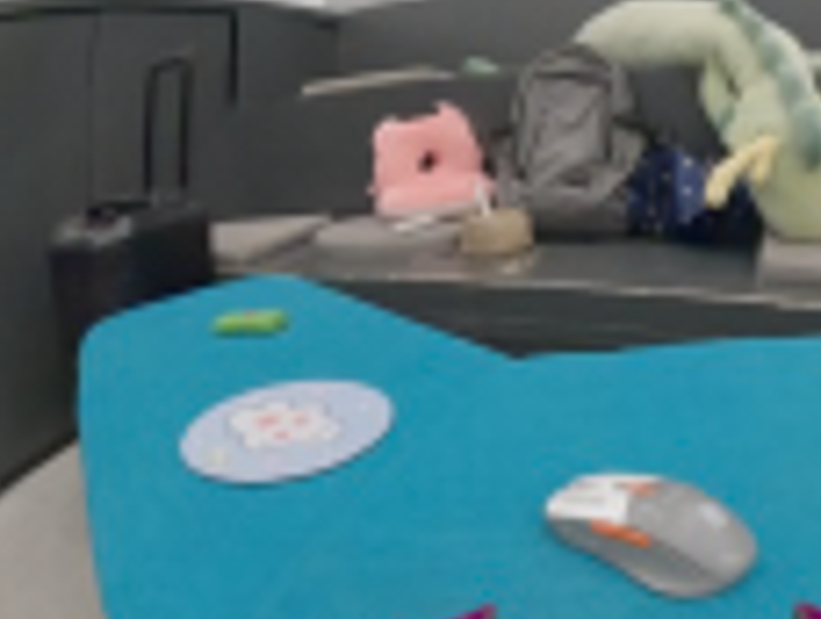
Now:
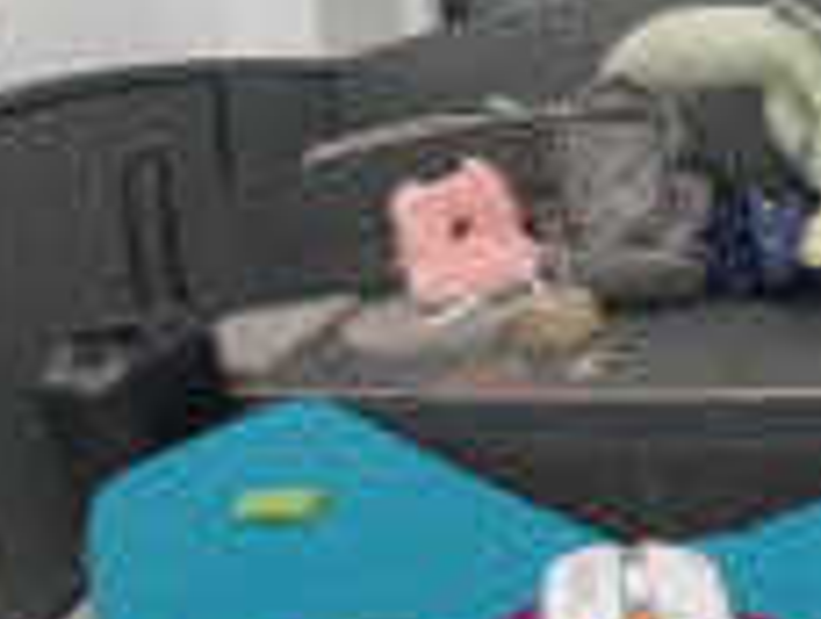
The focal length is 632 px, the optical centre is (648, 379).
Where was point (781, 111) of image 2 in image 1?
[713, 87]
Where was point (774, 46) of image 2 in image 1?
[714, 32]
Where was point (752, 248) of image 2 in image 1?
[671, 196]
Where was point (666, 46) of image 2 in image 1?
[625, 27]
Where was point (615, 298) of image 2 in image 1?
[549, 226]
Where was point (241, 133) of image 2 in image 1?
[248, 64]
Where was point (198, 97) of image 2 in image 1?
[216, 25]
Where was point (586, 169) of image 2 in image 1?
[540, 118]
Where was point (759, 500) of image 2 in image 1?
hidden
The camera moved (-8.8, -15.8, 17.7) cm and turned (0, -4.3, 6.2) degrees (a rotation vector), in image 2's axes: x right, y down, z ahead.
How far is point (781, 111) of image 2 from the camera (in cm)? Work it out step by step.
In image 1: (713, 87)
Lens distortion: too large to triangulate
Estimated depth ≈ 114.8 cm
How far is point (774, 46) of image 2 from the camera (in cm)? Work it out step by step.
In image 1: (714, 32)
Lens distortion: too large to triangulate
Estimated depth ≈ 108.9 cm
